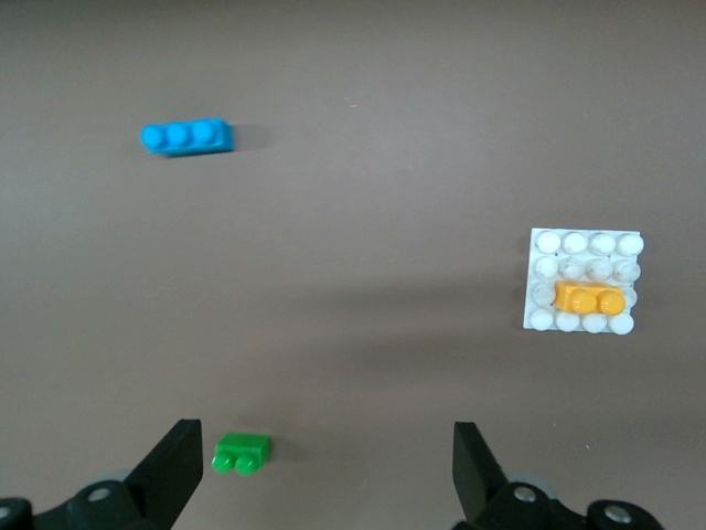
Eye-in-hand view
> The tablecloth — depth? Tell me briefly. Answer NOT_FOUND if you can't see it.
NOT_FOUND
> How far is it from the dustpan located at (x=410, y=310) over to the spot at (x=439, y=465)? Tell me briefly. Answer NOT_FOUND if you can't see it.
NOT_FOUND
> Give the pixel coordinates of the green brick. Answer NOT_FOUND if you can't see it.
(x=243, y=454)
